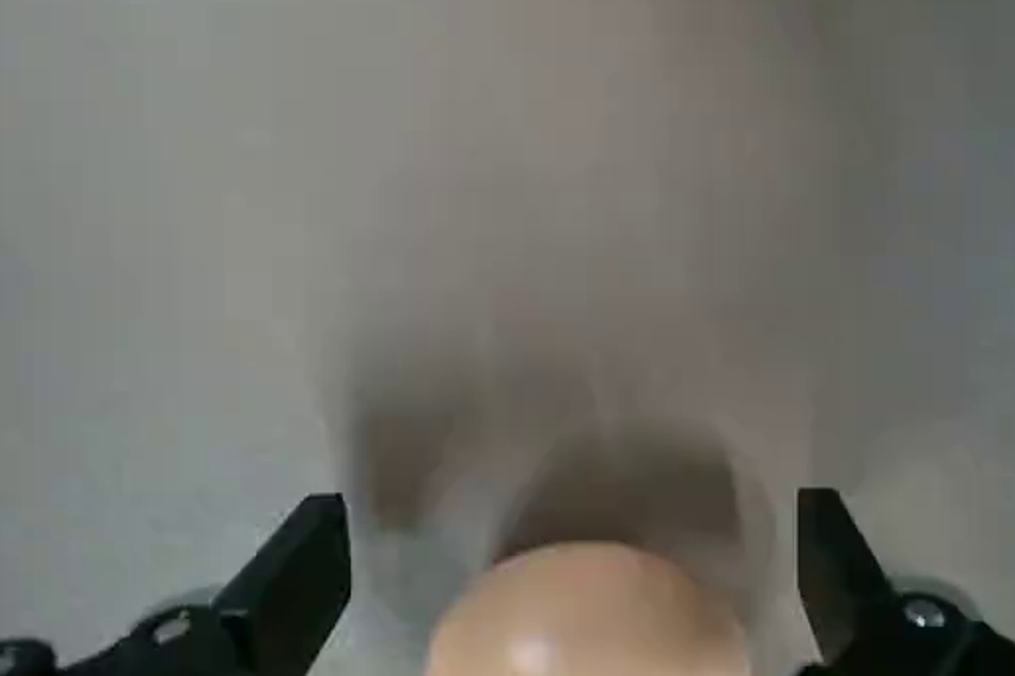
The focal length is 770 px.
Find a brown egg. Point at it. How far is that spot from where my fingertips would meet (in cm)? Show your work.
Where the fingertips would meet: pixel (579, 495), depth ≈ 15.6 cm
Brown egg: pixel (572, 619), depth ≈ 12.9 cm
Forward = object depth - fingertip depth = 12.9 - 15.6 = -2.7 cm
Right of the fingertips ≈ 0.0 cm
Down from the fingertips ≈ 1.2 cm
Total distance = sqrt(forward^2 + right^2 + down^2) = sqrt((-2.7)^2 + 0.0^2 + 1.2^2) = 3.0 cm
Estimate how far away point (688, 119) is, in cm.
16.2
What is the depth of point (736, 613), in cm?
15.7
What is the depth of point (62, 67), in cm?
16.0
